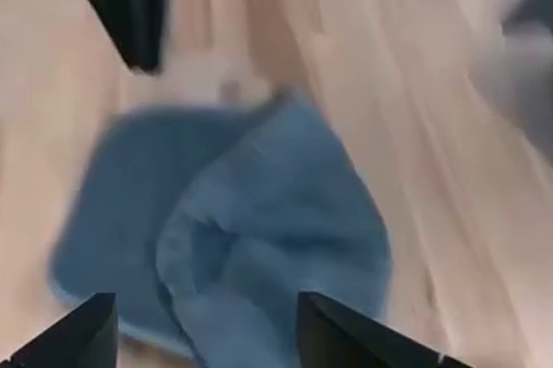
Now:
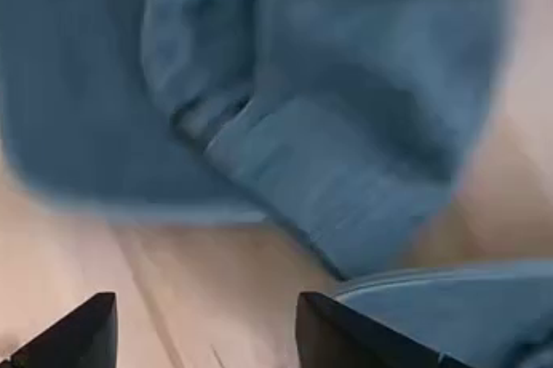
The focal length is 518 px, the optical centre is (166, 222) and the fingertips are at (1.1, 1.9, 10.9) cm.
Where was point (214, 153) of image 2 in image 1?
[178, 306]
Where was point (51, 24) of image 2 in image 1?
[115, 208]
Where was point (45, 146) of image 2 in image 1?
[76, 269]
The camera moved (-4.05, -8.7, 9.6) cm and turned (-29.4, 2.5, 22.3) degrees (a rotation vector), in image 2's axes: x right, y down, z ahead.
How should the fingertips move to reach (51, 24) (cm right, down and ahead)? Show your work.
Same point in image 1: (115, 208)
Lens distortion: small
Corrected for the turn = (115, 208) rotated by (29.4, -2.5, -22.3) degrees = (23, -51)
Disparity in y = -51 - 24 = -75 px
Pixels from centre = -51 - 222 = -273 px
Depth = (focal length * move down - pixels from centre * move ahead) / disparity = (518 * (-8.7) - (-273) * 9.6) / (-75) = (-4506.6 - (-2620.8)) / (-75) = -1885.8 / (-75) = 25.1 cm
Right of the camera = (x - centre x) * depth / focal length = (51 - 166) * 25.1 / 518 = -5.6 cm
Down from the camera = (y - centre y) * depth / focal length = (24 - 222) * 25.1 / 518 = -9.6 cm
From the fingertips = (right, down, depth) - fingertips = (-5.6, -9.6, 25.1) - (1.1, 1.9, 10.9) = (-6.7, -11.5, 14.2) cm
If I closed now, would that point be between the fingertips? no
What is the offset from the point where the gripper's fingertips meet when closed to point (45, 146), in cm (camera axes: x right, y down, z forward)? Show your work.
Same point in image 1: (76, 269)
Lens distortion: small
Corrected for the turn = (76, 269) rotated by (29.4, -2.5, -22.3) degrees = (17, 36)
Disparity in y = 36 - 146 = -110 px
Pixels from centre = 36 - 222 = -186 px
Depth = (focal length * move down - pixels from centre * move ahead) / disparity = (518 * (-8.7) - (-186) * 9.6) / (-110) = (-4506.6 - (-1785.6)) / (-110) = -2721 / (-110) = 24.7 cm
Right of the camera = (x - centre x) * depth / focal length = (45 - 166) * 24.7 / 518 = -5.8 cm
Down from the camera = (y - centre y) * depth / focal length = (146 - 222) * 24.7 / 518 = -3.6 cm
From the fingertips = (right, down, depth) - fingertips = (-5.8, -3.6, 24.7) - (1.1, 1.9, 10.9) = (-6.9, -5.5, 13.8) cm
If I closed now, would that point be between the fingertips? no
